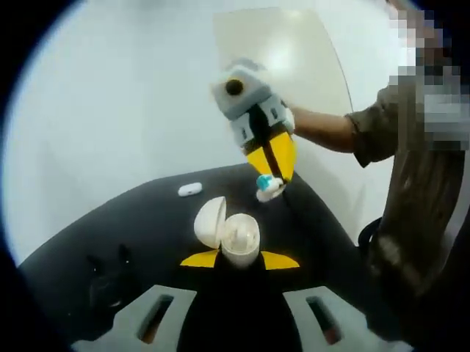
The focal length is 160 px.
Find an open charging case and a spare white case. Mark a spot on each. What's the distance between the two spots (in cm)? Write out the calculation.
Open charging case: at (239, 238), depth ≈ 10.1 cm
Spare white case: at (189, 189), depth ≈ 35.5 cm
Difference in the image plane ≈ 12.2 cm
Depth difference = 35.5 − 10.1 = 25.4 cm
Distance = √(difference in the image plane² + depth difference²) = √(12.2² + 25.4²) = 28.2 cm
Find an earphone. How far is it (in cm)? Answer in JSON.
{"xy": [268, 187], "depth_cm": 13.0}
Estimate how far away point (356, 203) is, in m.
0.676
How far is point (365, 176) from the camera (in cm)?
63.0
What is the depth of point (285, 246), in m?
0.137
